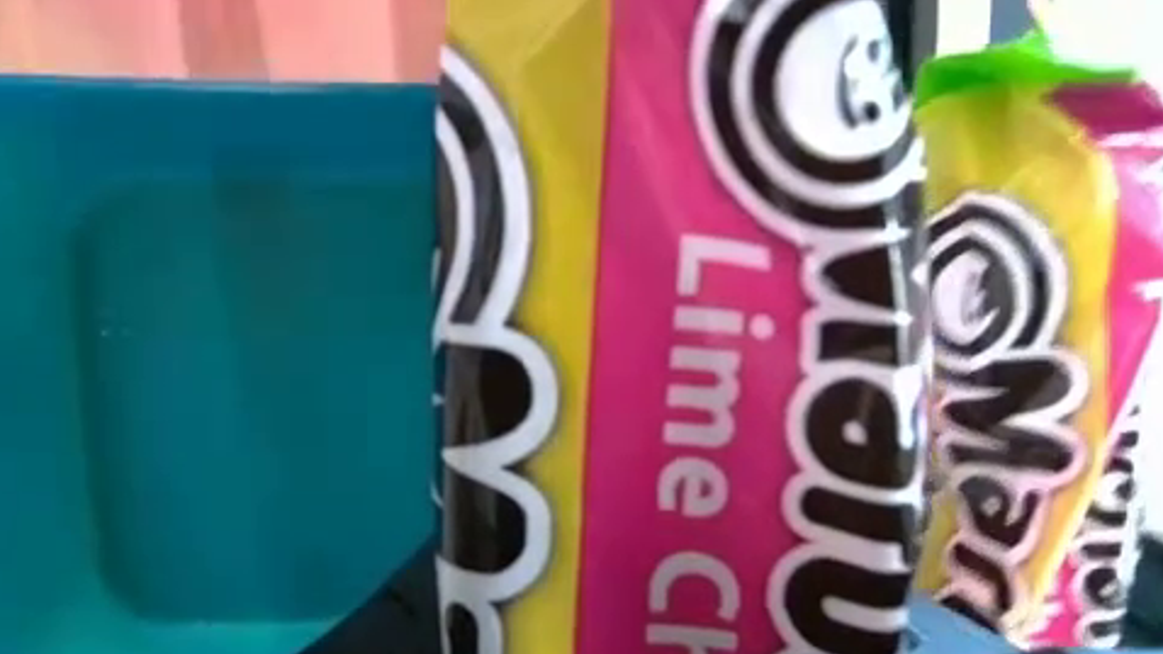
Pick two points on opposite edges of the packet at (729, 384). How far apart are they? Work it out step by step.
Actual size ≈ 3.6 cm
Edge pixels: (446, 384), (923, 384)
Apparent size = 923 − 446 = 477 px
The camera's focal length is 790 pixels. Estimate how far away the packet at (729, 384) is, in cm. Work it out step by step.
Distance = focal length × actual size / apparent size = 790 × 3.6 / 477 = 6.0 cm
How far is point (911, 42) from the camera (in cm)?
17.6
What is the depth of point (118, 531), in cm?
17.9
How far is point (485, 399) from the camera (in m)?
0.060
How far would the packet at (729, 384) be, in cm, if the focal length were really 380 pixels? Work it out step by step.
Distance = focal length × actual size / apparent size = 380 × 3.6 / 477 = 2.9 cm
